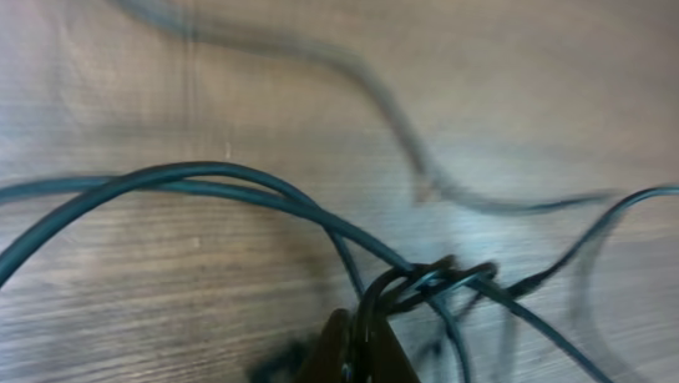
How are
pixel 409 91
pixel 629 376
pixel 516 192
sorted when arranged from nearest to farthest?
1. pixel 409 91
2. pixel 516 192
3. pixel 629 376

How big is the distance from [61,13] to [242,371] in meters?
0.129

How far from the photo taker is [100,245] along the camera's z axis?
0.127 m

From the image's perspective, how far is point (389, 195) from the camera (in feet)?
0.571

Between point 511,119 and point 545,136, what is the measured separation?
1.13 inches

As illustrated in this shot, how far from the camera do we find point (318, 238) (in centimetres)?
15.9

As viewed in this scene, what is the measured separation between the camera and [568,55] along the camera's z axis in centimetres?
23.3

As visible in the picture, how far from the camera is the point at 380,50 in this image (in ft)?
0.571

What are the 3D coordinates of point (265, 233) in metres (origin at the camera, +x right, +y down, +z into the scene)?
(-0.027, 0.015, 0.150)

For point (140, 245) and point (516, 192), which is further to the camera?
point (516, 192)

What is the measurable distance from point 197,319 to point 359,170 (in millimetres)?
82

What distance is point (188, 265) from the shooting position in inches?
5.46

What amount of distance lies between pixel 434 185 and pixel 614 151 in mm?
153

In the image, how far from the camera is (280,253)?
15.2 centimetres

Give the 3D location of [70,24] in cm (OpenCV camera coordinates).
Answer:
(-8.1, -5.1, 12.6)

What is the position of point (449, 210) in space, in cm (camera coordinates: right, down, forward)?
(5.2, 0.9, 18.9)

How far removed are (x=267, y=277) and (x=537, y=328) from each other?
0.156 meters

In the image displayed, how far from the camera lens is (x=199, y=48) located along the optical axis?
0.464 ft

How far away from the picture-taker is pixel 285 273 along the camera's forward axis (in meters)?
0.153

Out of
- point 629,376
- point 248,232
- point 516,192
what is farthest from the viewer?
point 629,376

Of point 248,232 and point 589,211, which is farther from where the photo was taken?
point 589,211

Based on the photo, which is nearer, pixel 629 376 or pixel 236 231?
pixel 236 231

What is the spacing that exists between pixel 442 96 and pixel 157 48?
0.397 ft
